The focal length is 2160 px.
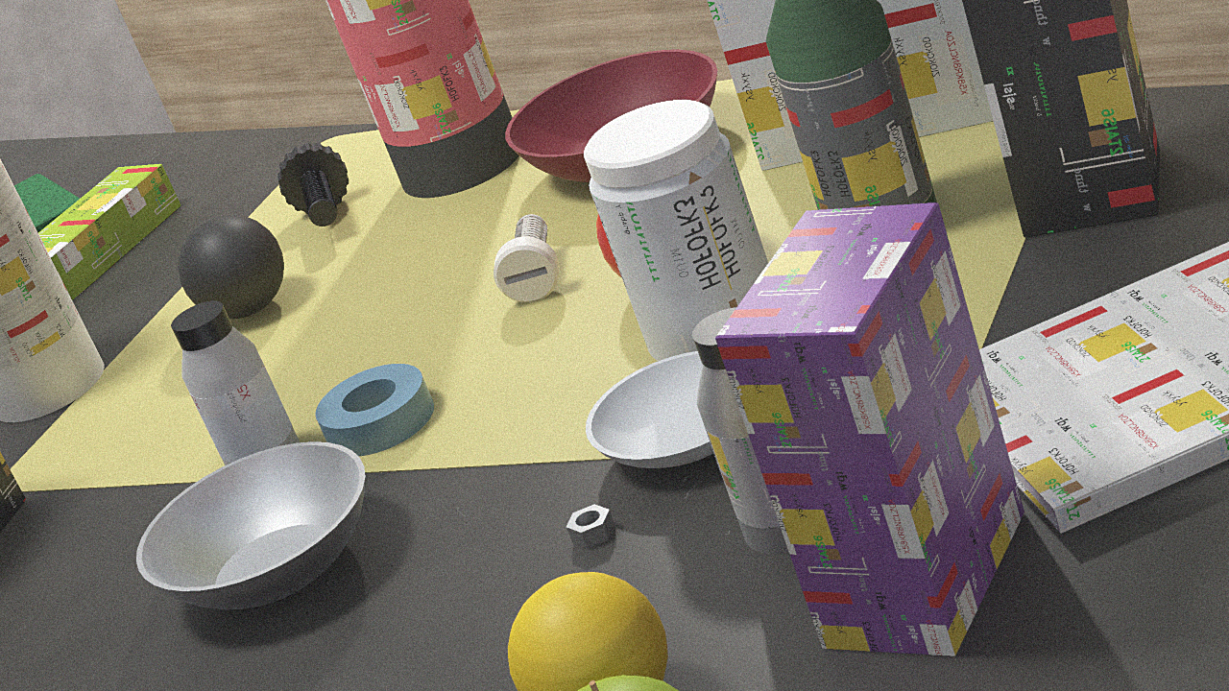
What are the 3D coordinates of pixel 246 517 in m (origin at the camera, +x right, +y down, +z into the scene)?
(-0.194, 0.091, 1.135)

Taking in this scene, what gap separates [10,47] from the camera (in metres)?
3.729

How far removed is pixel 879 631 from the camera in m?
0.885

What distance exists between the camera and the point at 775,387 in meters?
0.834

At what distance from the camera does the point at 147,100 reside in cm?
388.7

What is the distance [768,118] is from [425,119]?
0.813ft

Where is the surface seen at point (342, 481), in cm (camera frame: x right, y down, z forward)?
(-14.1, 7.0, 111.6)

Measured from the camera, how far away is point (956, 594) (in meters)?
0.877

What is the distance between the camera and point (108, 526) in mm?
1203

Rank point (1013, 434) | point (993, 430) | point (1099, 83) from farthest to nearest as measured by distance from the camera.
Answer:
point (1099, 83)
point (1013, 434)
point (993, 430)

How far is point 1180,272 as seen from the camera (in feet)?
3.432

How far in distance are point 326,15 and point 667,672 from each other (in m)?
1.219

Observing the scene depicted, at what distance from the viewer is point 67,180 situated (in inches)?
67.96

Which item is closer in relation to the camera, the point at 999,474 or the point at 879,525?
the point at 879,525

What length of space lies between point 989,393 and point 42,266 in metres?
0.671

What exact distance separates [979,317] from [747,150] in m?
0.303

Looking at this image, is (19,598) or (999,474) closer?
(999,474)

